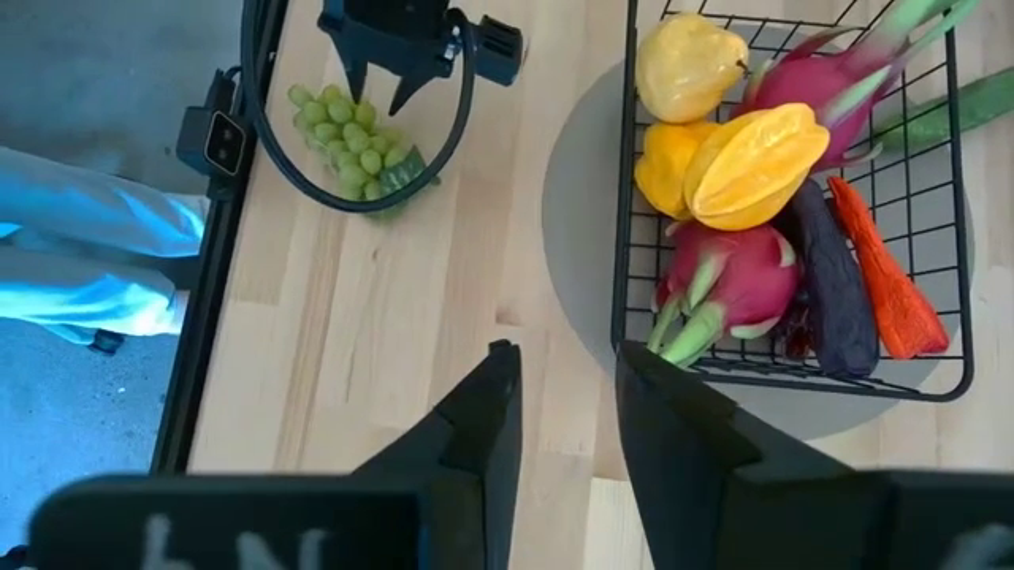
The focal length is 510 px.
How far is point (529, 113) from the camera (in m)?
0.470
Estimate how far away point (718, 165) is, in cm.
34.4
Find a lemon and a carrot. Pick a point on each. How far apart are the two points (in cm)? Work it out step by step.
Lemon: pixel (693, 68), depth ≈ 37.2 cm
Carrot: pixel (880, 269), depth ≈ 34.9 cm
Offset in the image plane ≈ 19.1 cm
Depth offset = 37.2 - 34.9 = 2.3 cm
Straight-line distance = √(offset in the image plane² + depth offset²) = √(19.1² + 2.3²) = 19.2 cm
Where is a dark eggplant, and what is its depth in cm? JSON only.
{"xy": [832, 269], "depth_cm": 35.2}
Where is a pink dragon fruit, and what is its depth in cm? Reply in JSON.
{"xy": [732, 276], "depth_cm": 34.8}
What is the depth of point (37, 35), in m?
1.344
